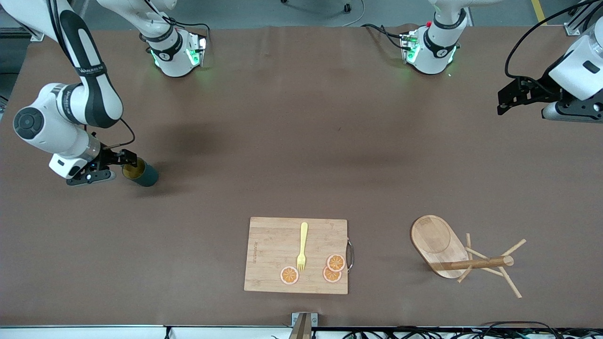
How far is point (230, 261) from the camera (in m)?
1.03
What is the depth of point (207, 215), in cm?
108.6
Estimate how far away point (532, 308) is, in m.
0.96
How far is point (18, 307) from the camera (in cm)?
98.6
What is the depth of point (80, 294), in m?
0.99
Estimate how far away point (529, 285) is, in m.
0.98
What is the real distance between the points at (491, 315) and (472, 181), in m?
0.44
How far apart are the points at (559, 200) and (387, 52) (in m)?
0.84
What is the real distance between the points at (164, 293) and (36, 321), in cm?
39.5
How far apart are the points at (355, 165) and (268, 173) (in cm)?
32.1
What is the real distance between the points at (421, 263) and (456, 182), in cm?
32.4
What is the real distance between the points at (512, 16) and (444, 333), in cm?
253.8
